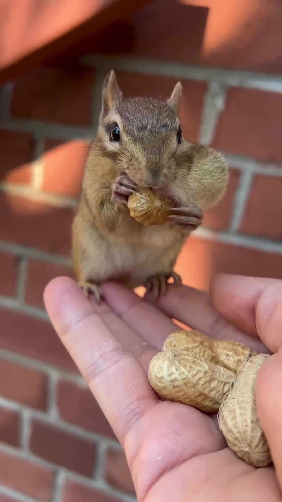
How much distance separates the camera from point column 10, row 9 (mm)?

314 mm

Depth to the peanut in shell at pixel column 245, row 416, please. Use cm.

26.9 cm

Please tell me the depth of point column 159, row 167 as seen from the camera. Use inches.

11.4 in

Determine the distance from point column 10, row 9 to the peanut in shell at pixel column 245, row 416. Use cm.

20.8 cm

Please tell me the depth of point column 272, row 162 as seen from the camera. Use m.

0.352 m

